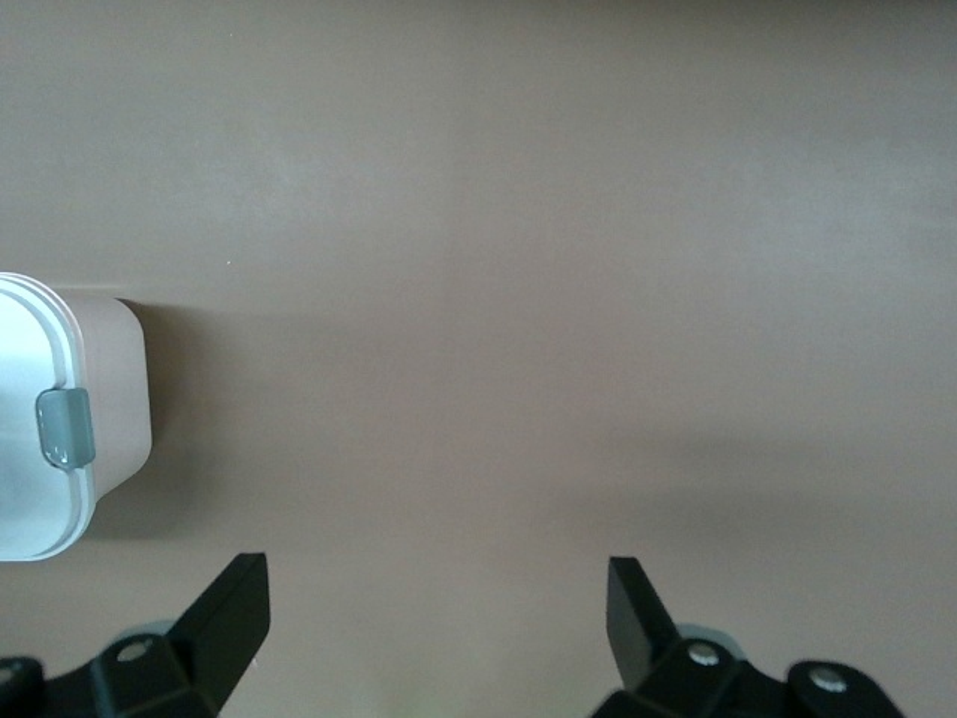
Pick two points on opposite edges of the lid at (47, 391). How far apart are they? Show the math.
True size ≈ 21.9 cm
Endpoints: (47, 289), (47, 557)
Size in the image = 557 - 289 = 268 px
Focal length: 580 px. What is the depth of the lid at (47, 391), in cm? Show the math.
Depth = focal length × true size / size in the image = 580 × 21.9 / 268 = 47.4 cm
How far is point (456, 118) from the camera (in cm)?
56.7
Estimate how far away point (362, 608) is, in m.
0.641
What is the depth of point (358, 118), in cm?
56.8
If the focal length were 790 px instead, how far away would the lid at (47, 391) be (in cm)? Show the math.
Depth = focal length × true size / size in the image = 790 × 21.9 / 268 = 64.6 cm
